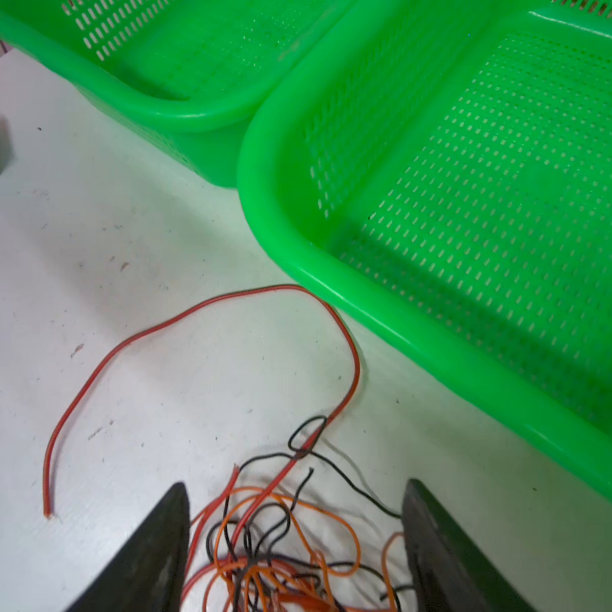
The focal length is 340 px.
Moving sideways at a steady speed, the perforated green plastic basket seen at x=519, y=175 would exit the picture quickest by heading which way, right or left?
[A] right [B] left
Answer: A
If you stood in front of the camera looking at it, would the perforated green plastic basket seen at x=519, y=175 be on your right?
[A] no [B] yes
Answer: A
